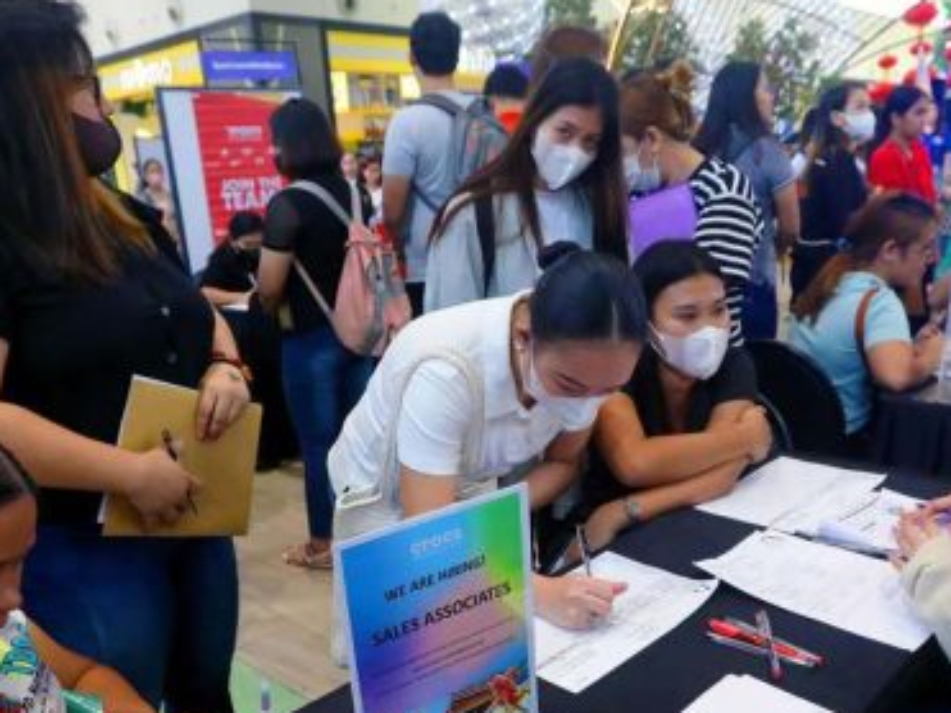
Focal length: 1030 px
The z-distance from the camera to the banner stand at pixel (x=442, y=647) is 0.93 m.
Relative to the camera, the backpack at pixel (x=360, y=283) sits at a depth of 2.33 m.
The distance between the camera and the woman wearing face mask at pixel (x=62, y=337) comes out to 1.17 m.
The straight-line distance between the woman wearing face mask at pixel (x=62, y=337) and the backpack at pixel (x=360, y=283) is 1.20 m.
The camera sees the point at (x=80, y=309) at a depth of 1.18 m.
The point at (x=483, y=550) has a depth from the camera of 0.93 m.
